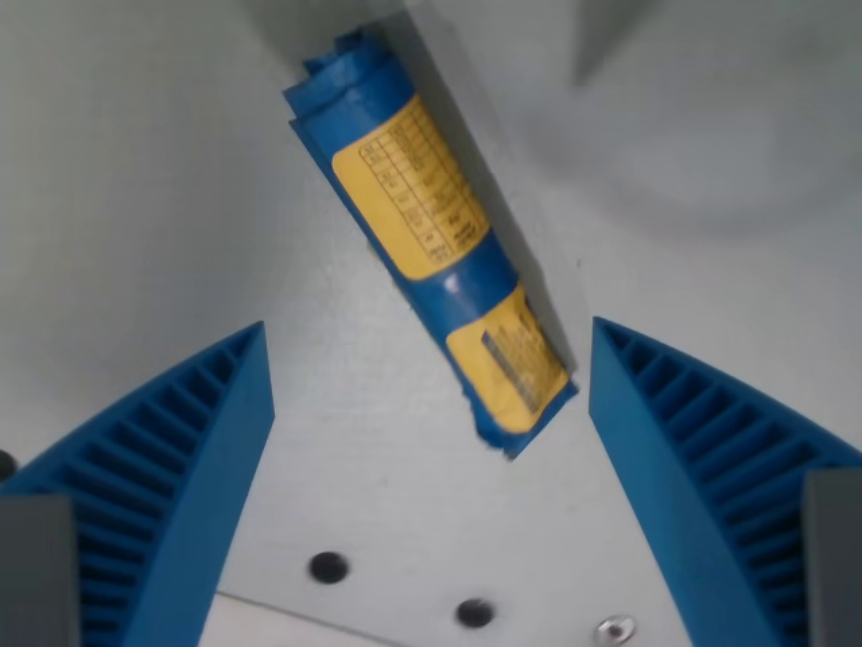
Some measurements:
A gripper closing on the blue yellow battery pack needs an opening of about 3.7 centimeters.
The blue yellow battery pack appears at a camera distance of 23.6 centimeters.
